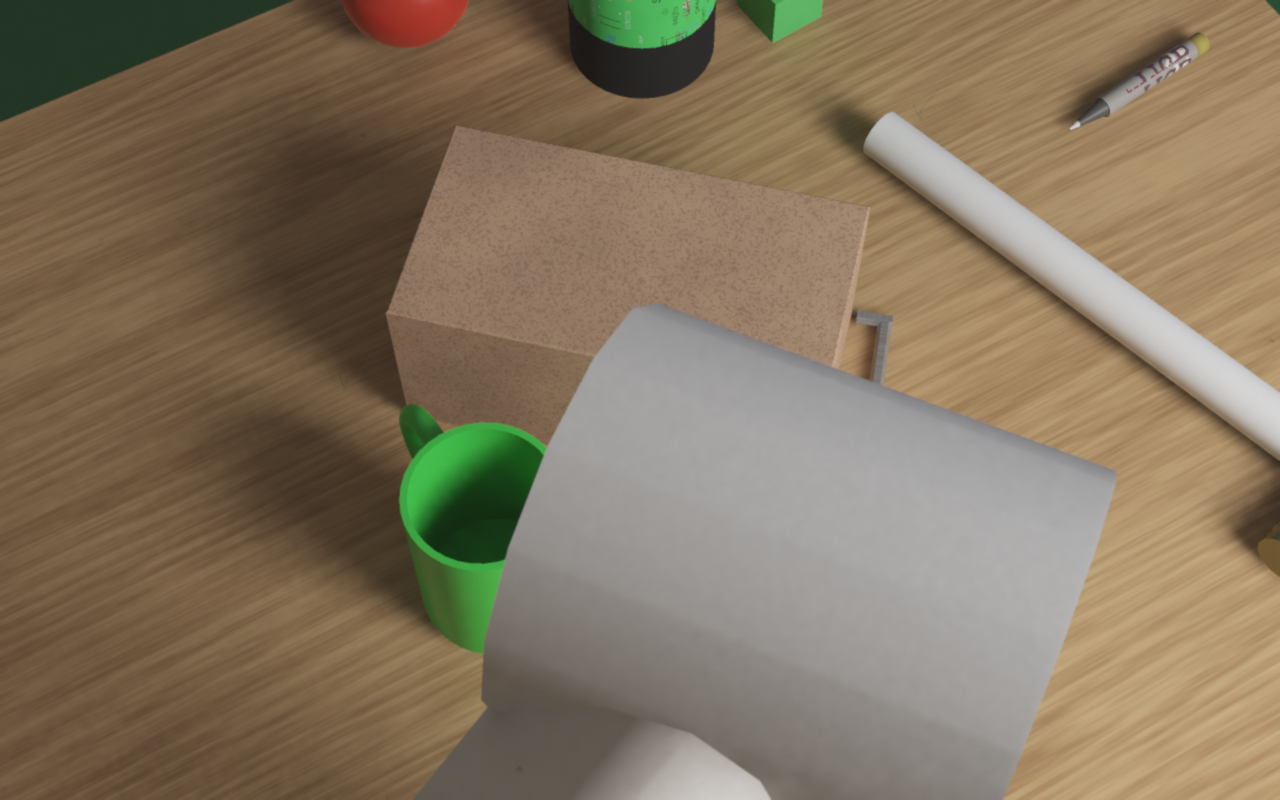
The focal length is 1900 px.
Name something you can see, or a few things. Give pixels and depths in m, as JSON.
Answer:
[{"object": "box", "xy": [594, 253], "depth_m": 0.823}, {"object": "marker", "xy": [1145, 79], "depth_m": 0.972}]

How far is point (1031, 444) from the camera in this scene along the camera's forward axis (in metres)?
0.343

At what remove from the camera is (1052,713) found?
0.815m

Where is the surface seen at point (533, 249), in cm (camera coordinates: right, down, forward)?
(-4.6, -6.5, 82.4)

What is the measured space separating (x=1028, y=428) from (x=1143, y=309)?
78 mm

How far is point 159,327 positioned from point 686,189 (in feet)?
0.881

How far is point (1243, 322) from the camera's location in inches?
35.90

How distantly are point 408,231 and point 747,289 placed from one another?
0.680ft

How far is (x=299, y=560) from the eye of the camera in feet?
2.794

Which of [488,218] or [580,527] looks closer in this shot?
[580,527]

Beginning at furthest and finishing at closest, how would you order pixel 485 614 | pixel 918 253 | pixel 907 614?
pixel 918 253 > pixel 485 614 > pixel 907 614

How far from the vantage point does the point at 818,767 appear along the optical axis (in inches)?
12.44

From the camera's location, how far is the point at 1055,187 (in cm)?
95.1

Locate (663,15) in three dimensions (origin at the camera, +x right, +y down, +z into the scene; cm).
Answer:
(1.1, -18.8, 92.6)

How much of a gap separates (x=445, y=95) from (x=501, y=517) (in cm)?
24.8

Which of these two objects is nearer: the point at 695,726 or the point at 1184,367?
the point at 695,726

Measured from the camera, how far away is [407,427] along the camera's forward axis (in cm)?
81.9

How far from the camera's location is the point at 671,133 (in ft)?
3.179
